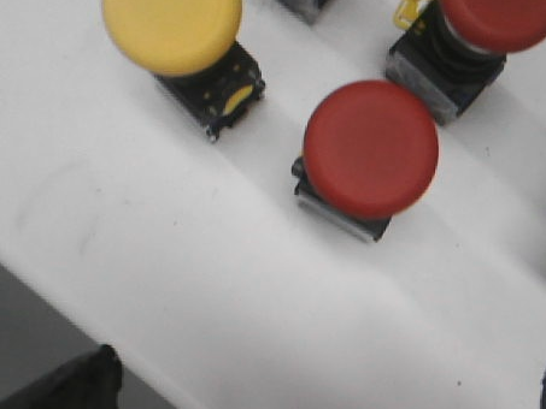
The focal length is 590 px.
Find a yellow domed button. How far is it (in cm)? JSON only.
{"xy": [172, 34], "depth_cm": 15.9}
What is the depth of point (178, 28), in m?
0.160
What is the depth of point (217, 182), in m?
0.231
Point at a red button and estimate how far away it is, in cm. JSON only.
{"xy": [370, 148], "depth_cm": 16.2}
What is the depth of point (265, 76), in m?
0.236
